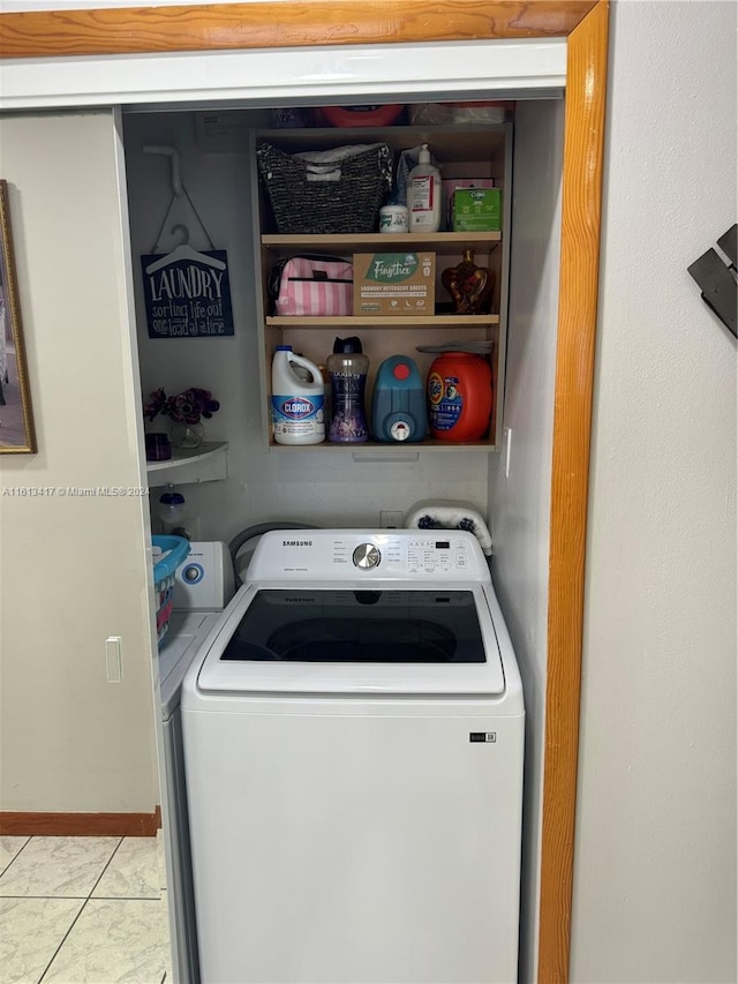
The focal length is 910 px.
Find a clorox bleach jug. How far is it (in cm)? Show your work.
Position in the image: (296, 399)
Opposite edges: (288, 345), (303, 443)
Span in the image = sqrt((303 - 288)^2 + (443 - 345)^2) = 99 px
Physical span ≈ 26.5 cm
Distance from the camera = focal length * physical span / span in the image = 910 * 26.5 / 99 = 243.6 cm
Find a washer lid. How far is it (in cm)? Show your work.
Position in the image: (356, 643)
Opposite edges: (211, 647), (497, 640)
Span in the image = sqrt((497 - 211)^2 + (647 - 640)^2) = 286 px
Physical span ≈ 66.4 cm
Distance from the camera = focal length * physical span / span in the image = 910 * 66.4 / 286 = 211.3 cm
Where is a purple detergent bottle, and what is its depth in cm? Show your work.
Position in the image: (348, 392)
Opposite edges: (347, 338), (348, 443)
Span in the image = sqrt((348 - 347)^2 + (443 - 338)^2) = 105 px
Physical span ≈ 28.7 cm
Distance from the camera = focal length * physical span / span in the image = 910 * 28.7 / 105 = 248.7 cm
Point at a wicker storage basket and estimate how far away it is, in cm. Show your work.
Position in the image: (326, 188)
Opposite edges: (265, 188), (390, 186)
Span in the image = sqrt((390 - 265)^2 + (188 - 186)^2) = 125 px
Physical span ≈ 31.0 cm
Distance from the camera = focal length * physical span / span in the image = 910 * 31.0 / 125 = 225.7 cm
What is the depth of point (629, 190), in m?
1.654
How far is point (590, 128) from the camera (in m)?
1.633
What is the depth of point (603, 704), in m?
1.804
